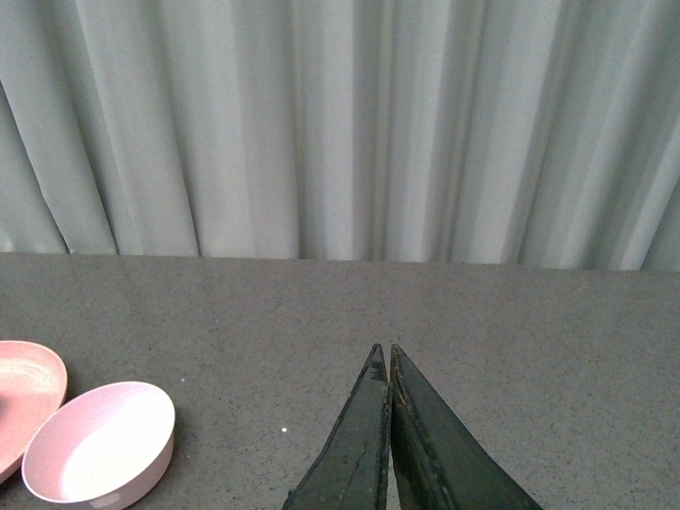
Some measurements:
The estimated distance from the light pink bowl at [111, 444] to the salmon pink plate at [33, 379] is 157 mm.
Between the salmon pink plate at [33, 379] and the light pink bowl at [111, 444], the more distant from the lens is the salmon pink plate.
